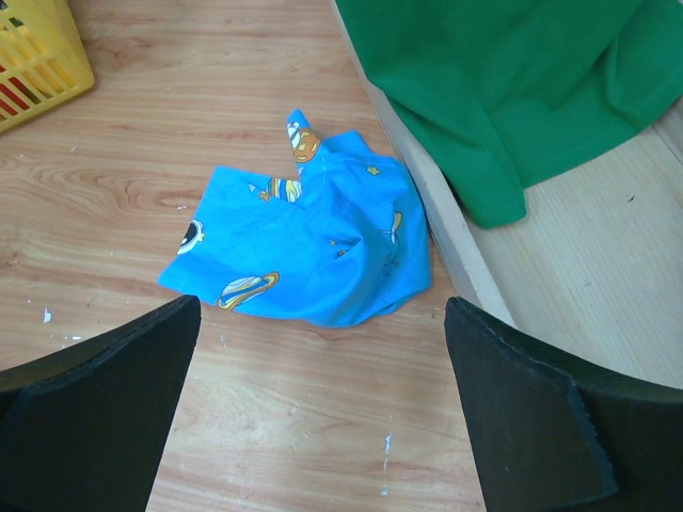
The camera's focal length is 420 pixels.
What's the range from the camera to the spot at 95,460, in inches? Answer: 3.4
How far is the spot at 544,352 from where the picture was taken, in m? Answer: 0.094
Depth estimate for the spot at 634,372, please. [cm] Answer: 29.9
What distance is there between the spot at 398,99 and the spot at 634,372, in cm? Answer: 26.3
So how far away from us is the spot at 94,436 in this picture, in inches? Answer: 3.4
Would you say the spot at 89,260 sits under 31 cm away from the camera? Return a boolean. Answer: false
